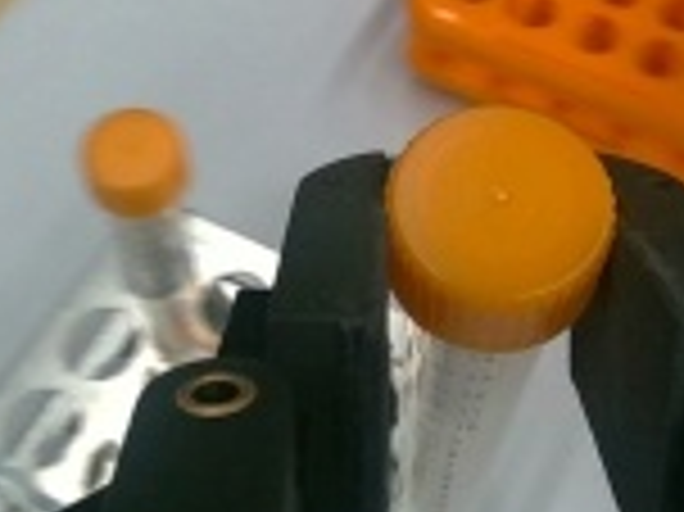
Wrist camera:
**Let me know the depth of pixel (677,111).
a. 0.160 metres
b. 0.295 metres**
b. 0.295 metres

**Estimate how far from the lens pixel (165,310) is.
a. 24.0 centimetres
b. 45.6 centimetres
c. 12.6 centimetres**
a. 24.0 centimetres

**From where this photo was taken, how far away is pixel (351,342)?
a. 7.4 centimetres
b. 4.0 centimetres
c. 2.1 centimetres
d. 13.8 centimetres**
a. 7.4 centimetres

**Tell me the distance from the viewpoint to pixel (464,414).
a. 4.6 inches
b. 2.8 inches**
a. 4.6 inches

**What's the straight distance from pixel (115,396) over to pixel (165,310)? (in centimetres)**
2.3 centimetres.

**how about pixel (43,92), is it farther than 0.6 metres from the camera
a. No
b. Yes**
a. No

